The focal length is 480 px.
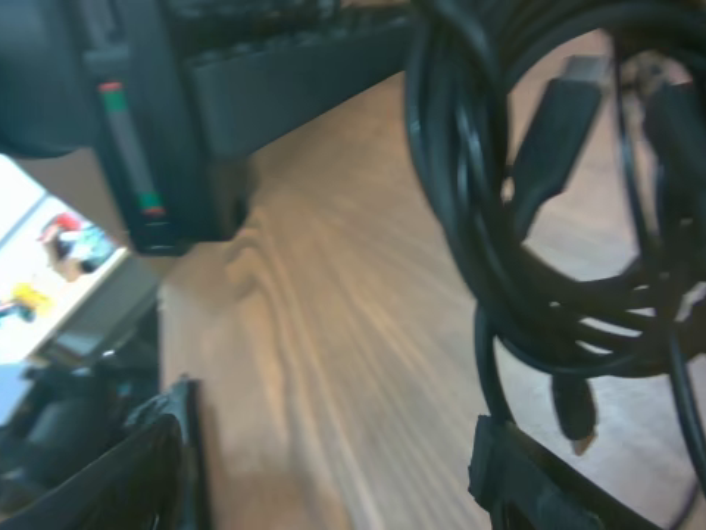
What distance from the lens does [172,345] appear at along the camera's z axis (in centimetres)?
65.9

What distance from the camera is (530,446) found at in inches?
3.09

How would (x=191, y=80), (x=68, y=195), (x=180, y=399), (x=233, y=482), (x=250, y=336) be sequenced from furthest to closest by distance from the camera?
(x=68, y=195)
(x=250, y=336)
(x=180, y=399)
(x=233, y=482)
(x=191, y=80)

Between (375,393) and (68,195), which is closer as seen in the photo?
(375,393)

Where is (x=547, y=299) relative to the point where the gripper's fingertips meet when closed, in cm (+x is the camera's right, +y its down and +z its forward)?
(4.5, -2.7, 0.6)

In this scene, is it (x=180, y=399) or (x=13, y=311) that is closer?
(x=180, y=399)

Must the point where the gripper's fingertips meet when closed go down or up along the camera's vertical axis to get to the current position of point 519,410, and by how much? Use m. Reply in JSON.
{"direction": "down", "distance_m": 0.048}

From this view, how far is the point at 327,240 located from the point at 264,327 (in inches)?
4.85

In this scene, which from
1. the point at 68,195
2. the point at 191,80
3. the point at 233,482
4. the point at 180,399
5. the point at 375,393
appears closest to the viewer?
the point at 191,80

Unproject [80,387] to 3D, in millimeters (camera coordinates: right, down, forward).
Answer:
(-210, 95, 357)

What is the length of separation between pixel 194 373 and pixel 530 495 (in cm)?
54.8

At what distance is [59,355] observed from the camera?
2.078 metres

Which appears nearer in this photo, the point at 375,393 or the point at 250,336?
the point at 375,393

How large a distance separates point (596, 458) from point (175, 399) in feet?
1.332

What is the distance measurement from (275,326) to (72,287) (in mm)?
1721

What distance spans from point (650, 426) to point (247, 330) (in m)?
0.410

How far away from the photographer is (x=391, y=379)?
355 millimetres

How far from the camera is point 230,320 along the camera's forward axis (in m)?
0.594

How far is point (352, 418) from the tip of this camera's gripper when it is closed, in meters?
0.273

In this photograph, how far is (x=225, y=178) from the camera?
108 mm

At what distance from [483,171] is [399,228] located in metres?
0.388

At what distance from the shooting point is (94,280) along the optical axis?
6.006 ft

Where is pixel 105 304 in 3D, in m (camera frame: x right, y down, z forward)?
(-1.055, 0.166, 1.980)

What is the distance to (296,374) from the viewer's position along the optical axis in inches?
17.08

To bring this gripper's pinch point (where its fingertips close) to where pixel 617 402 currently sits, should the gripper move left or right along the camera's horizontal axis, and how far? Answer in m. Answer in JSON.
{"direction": "right", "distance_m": 0.138}

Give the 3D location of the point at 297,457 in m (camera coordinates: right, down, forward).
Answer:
(-0.043, 0.148, 0.366)

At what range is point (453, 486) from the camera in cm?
27.3
